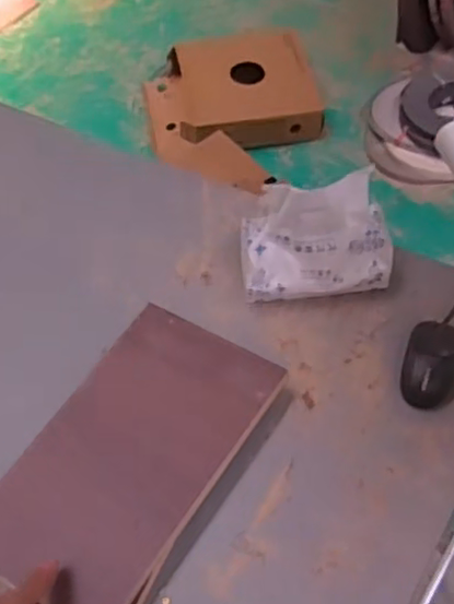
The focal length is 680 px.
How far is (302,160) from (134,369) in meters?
1.66

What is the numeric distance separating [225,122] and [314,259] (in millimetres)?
1500

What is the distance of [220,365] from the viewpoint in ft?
2.46

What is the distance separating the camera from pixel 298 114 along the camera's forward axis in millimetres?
2247

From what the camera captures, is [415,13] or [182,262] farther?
[415,13]

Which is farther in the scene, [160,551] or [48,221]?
[48,221]

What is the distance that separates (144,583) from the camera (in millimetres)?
625

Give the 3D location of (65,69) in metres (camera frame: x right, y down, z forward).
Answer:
(-0.585, -0.820, 2.570)

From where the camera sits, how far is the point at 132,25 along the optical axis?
2.69 meters

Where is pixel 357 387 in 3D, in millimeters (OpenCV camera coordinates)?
(146, 98, 761)

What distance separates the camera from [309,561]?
646mm

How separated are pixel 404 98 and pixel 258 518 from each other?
176.1 cm

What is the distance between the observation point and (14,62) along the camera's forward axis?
2612 mm

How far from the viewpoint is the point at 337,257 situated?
31.68 inches

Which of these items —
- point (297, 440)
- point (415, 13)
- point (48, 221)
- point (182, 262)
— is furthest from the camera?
point (415, 13)

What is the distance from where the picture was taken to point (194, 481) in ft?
2.21

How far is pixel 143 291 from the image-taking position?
0.88 metres

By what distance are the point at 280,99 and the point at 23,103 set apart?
903 mm

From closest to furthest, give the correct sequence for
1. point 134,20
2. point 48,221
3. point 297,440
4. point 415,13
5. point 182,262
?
point 297,440, point 182,262, point 48,221, point 415,13, point 134,20

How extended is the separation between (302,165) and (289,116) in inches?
6.09

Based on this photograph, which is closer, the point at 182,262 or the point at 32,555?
the point at 32,555

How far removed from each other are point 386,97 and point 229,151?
2.264 ft

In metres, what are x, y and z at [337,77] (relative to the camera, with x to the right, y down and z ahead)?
(0.384, -0.773, 2.544)
